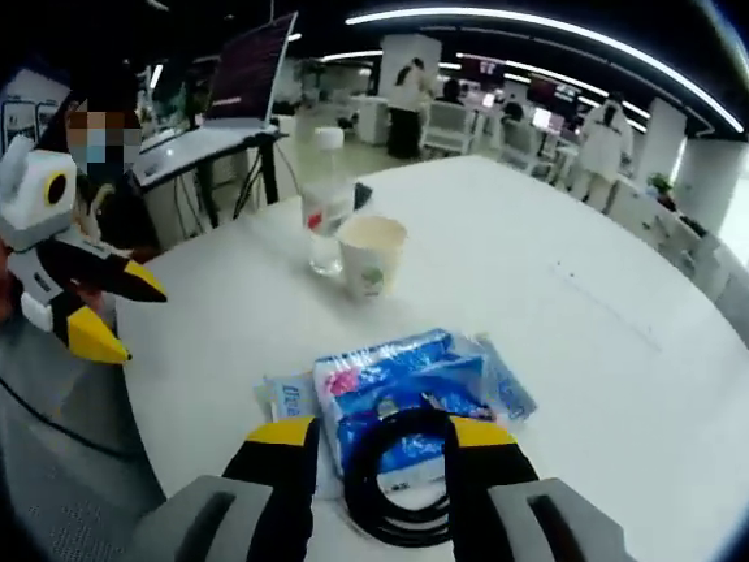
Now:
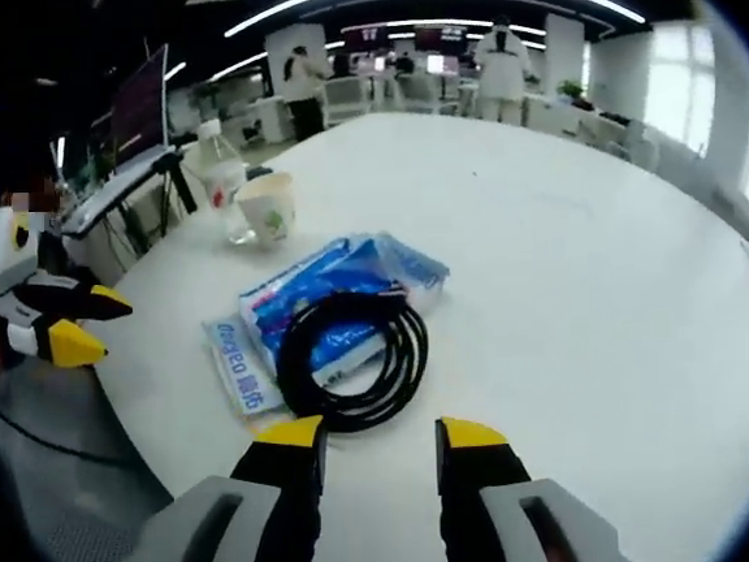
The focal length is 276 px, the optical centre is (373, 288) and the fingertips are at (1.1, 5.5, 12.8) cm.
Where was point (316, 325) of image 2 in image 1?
[395, 431]
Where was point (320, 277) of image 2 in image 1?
[414, 378]
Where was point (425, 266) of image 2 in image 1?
[516, 395]
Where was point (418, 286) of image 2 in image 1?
[503, 414]
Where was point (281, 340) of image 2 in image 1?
[358, 441]
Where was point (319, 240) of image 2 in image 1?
[412, 313]
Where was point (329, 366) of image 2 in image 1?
[396, 473]
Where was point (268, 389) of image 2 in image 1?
[327, 477]
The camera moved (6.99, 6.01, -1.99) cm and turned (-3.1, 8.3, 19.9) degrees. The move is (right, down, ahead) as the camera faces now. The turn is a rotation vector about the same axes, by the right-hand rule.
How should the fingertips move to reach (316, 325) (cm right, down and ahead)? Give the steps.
Same point in image 1: (395, 431)
Lens distortion: too large to triangulate
Depth ≈ 21.3 cm
Right of the camera = (x - centre x) · depth / focal length = (316 - 373) · 21.3 / 276 = -4.4 cm
Down from the camera = (y - centre y) · depth / focal length = (325 - 288) · 21.3 / 276 = 2.9 cm
Offset = (right, down, depth) - fingertips = (-4.4, 2.9, 21.3) - (1.1, 5.5, 12.8) = (-5.5, -2.6, 8.5) cm
Between the fingers? no
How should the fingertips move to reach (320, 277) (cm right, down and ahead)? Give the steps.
Same point in image 1: (414, 378)
Lens distortion: small
Without the rotation = (414, 378) rotated by (3.1, -8.3, -19.9) degrees = (399, 349)
Disparity in x = 399 - 320 = 79 px
Pixels from centre = 399 - 373 = 26 px
Depth = (focal length · move right - pixels from centre · move ahead) / disparity = (276 · 6.99 - 26 · (-1.99)) / 79 = (1929.24 - (-51.74)) / 79 = 1980.98 / 79 = 25.1 cm
Right of the camera = (x - centre x) · depth / focal length = (320 - 373) · 25.1 / 276 = -4.8 cm
Down from the camera = (y - centre y) · depth / focal length = (277 - 288) · 25.1 / 276 = -1.0 cm
Offset = (right, down, depth) - fingertips = (-4.8, -1.0, 25.1) - (1.1, 5.5, 12.8) = (-5.9, -6.5, 12.3) cm
Between the fingers? no
